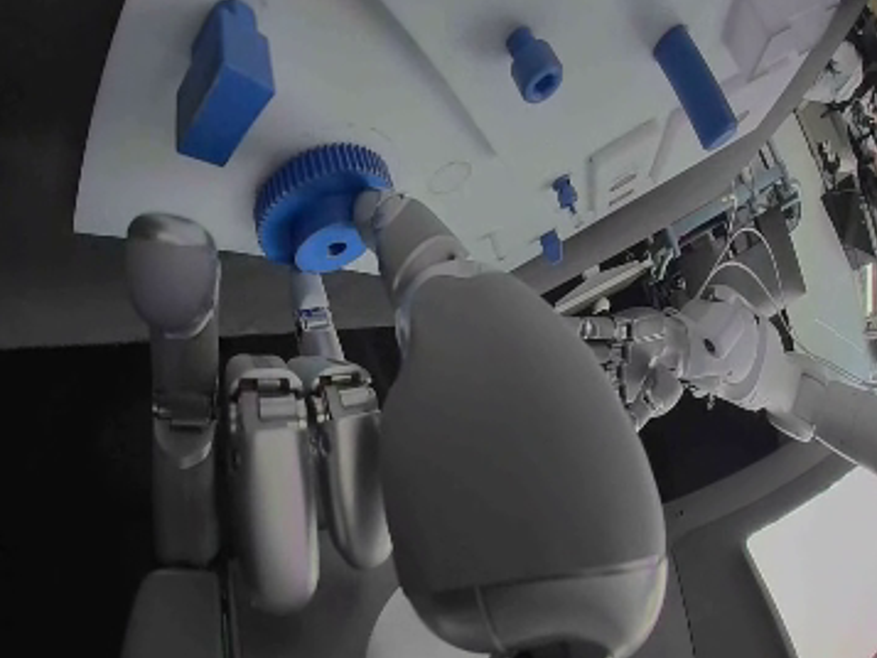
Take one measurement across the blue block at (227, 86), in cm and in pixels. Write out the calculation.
Actual span ~ 2.9 cm
Edges: (205, 160), (251, 7)
Apparent span = sqrt((251 - 205)**2 + (160 - 7)**2) = 160 px
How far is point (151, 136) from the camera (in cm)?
7.3
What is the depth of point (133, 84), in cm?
5.9
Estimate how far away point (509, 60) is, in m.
0.083
